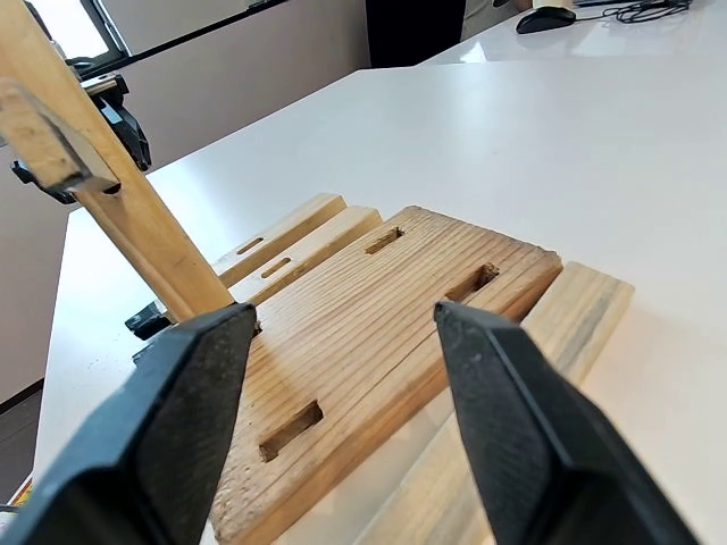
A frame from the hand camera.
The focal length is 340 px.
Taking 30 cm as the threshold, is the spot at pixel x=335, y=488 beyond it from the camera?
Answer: no
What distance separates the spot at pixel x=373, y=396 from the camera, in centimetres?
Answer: 16.2 cm
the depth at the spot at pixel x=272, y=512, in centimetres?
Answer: 13.9 cm
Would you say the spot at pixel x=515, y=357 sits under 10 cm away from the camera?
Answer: yes
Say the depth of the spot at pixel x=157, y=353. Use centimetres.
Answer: 6.8 cm
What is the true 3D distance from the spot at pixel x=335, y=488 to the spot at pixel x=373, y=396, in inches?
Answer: 1.7 in
